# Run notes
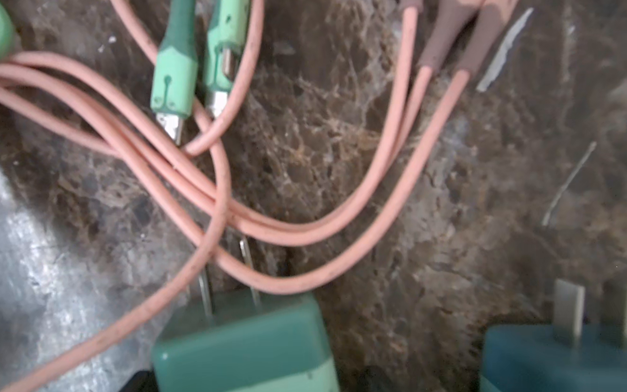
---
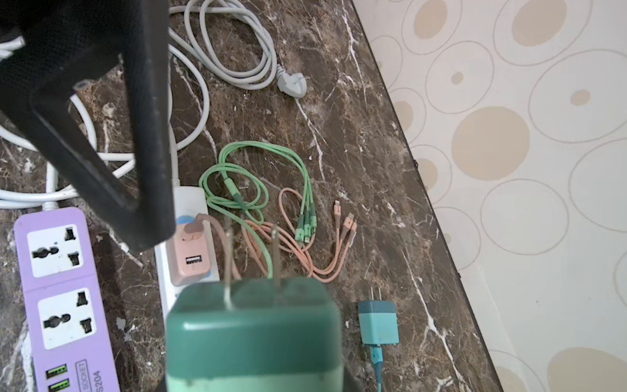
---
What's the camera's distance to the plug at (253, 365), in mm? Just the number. 67
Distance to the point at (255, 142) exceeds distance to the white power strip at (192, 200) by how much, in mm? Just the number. 101
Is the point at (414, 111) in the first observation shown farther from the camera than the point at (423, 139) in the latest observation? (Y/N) N
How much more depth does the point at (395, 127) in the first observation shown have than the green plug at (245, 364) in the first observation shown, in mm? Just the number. 25
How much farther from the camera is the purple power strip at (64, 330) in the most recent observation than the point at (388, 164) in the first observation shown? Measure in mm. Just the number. 106
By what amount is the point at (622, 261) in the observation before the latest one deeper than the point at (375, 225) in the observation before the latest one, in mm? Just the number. 25
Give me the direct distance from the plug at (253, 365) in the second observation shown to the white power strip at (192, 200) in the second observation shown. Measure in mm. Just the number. 254
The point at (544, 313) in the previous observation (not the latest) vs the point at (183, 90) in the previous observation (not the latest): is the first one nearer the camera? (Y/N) N
